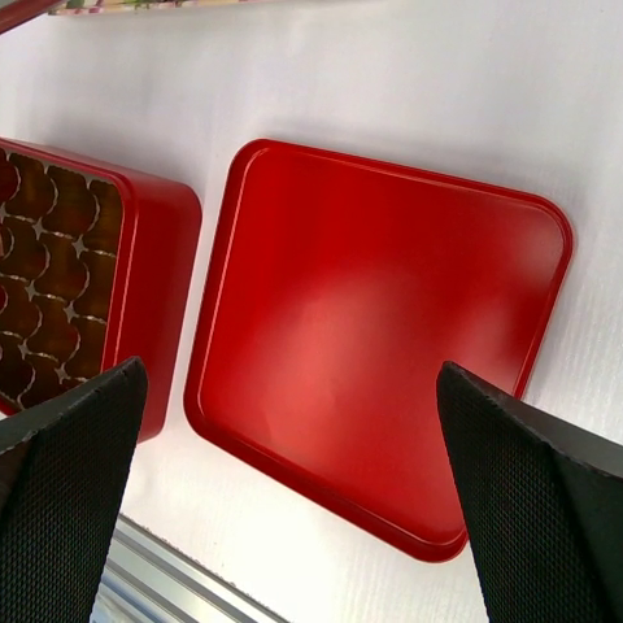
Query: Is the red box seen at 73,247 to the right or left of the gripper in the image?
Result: left
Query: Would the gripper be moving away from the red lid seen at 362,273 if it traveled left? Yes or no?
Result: yes
